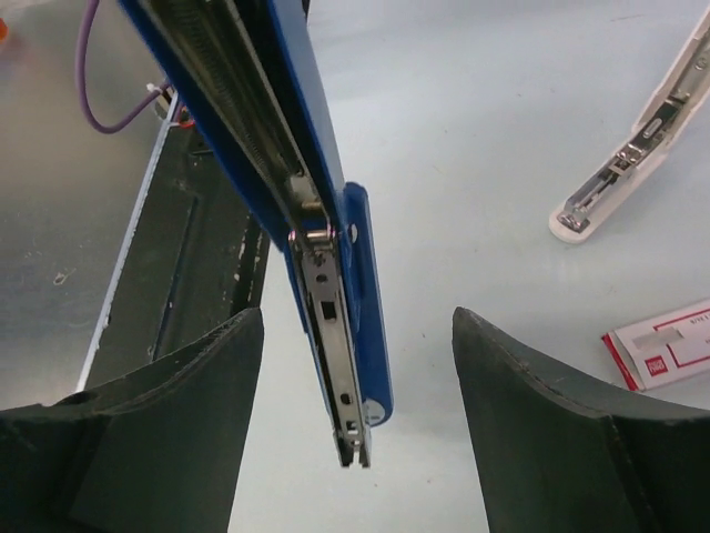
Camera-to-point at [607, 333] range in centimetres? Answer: 26.6 cm
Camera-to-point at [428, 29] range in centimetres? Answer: 44.1 cm
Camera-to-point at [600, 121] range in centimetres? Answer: 34.6 cm
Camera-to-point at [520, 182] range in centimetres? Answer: 33.9 cm
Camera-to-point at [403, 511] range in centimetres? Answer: 25.9 cm
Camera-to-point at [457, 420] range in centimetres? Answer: 27.5 cm
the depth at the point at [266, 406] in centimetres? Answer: 30.9 cm
